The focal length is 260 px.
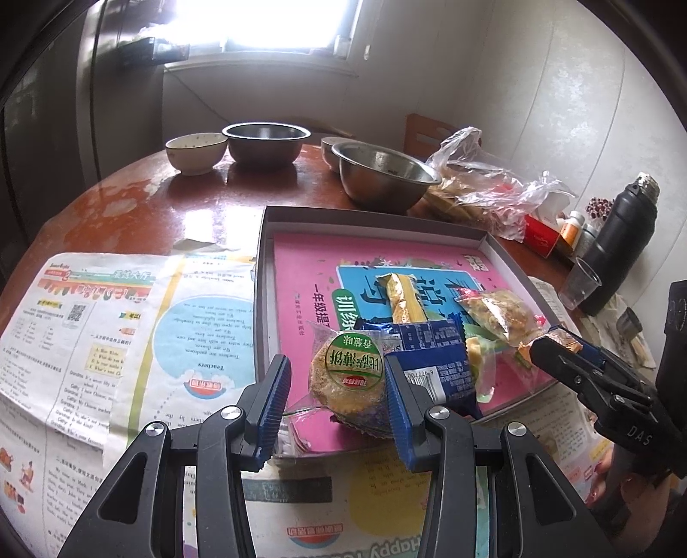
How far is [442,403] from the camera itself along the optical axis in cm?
12.3

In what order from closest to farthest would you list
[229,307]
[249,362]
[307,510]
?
[307,510]
[249,362]
[229,307]

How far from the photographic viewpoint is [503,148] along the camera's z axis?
91.1 cm

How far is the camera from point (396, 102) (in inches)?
41.75

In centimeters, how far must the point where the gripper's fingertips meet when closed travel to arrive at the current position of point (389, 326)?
3.4

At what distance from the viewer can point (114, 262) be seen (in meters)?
0.205

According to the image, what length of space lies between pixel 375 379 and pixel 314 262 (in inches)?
6.24

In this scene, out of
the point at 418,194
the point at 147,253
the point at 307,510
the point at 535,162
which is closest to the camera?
the point at 307,510

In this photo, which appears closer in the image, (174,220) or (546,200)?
(174,220)

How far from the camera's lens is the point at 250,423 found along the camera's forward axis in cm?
7.0

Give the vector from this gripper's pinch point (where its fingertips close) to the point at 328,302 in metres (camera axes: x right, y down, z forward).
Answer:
(-0.008, -0.028, 0.085)

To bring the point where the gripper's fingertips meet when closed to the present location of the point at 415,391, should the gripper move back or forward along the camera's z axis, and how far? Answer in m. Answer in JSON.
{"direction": "back", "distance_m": 0.041}

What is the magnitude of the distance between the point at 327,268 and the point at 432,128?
1138 mm

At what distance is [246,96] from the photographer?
0.917m

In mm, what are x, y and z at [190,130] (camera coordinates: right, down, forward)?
(-704, -783, 943)

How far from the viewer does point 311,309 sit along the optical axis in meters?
0.206

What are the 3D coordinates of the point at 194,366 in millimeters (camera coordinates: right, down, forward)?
(-99, 50, 159)

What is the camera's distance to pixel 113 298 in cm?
17.8

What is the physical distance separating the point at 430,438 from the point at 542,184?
0.411 metres

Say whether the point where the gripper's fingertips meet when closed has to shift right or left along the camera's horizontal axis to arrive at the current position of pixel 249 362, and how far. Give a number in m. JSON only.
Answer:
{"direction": "left", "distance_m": 0.061}

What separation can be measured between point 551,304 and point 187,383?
0.463 m

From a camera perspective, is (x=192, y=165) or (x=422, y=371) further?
(x=192, y=165)

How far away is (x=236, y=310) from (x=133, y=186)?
1.163 feet

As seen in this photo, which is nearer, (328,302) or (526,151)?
(328,302)

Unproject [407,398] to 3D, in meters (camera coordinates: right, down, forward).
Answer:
(0.024, 0.036, 0.085)

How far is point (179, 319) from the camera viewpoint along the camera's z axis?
7.13 inches

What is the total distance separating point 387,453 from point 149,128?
1322mm
